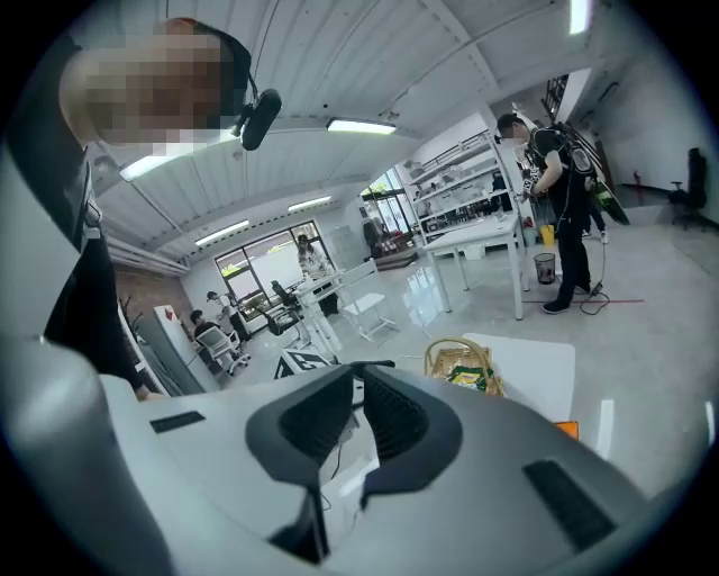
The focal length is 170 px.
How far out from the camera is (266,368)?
2.20 m

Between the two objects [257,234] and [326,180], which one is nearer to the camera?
[326,180]

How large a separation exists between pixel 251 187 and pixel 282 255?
2.35 metres

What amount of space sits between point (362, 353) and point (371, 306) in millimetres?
520

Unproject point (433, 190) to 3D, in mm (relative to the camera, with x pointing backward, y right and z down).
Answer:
(-3240, 1554, -2002)

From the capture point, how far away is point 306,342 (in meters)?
2.50

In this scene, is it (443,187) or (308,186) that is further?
(308,186)

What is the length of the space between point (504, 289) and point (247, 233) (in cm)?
566.6

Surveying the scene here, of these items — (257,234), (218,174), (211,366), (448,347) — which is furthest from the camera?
(257,234)

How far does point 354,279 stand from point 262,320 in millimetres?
4318

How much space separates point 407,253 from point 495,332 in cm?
395.9

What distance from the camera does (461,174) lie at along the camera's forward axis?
8.440 feet

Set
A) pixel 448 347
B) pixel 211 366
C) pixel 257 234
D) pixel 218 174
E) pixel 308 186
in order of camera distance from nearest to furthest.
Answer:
pixel 448 347, pixel 218 174, pixel 211 366, pixel 308 186, pixel 257 234

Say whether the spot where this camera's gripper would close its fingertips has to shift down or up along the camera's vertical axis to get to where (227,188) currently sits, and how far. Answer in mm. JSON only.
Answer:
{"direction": "up", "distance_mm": 1636}

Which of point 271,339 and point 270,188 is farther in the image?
point 271,339

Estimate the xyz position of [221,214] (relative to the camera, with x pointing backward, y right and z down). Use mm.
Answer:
(-2590, -2683, -1330)

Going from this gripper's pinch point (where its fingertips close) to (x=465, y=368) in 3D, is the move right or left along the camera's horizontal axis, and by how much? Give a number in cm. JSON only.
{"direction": "right", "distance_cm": 27.4}

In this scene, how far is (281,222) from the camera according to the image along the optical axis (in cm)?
455.5

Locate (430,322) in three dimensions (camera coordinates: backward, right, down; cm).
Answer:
(-170.3, 74.1, 41.4)

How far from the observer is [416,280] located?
3.10 m

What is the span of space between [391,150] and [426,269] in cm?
291.6

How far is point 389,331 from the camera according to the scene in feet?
6.26

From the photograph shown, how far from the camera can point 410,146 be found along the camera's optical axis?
3.18m

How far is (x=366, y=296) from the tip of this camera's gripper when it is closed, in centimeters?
176.5

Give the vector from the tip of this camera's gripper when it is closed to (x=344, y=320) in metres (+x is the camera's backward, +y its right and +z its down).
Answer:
(-2.728, -0.279, 0.572)

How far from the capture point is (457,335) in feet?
4.36

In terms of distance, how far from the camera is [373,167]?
4031 millimetres
